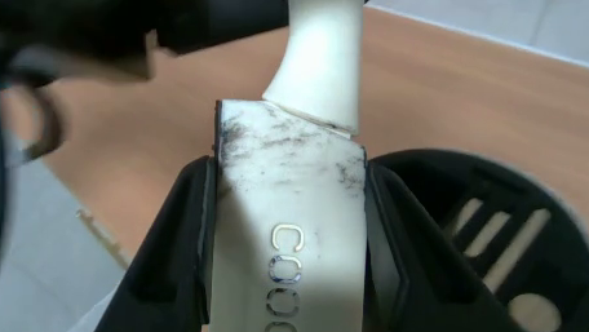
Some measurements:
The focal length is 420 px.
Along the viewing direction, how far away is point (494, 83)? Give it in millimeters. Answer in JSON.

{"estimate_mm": 619}

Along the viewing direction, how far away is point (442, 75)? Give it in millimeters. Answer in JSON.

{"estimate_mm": 648}

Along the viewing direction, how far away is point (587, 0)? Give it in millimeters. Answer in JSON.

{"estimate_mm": 548}

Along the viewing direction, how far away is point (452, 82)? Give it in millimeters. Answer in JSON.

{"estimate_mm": 632}

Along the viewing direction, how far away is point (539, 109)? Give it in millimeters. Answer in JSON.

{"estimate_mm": 570}

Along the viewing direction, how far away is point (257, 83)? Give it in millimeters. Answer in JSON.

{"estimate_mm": 702}

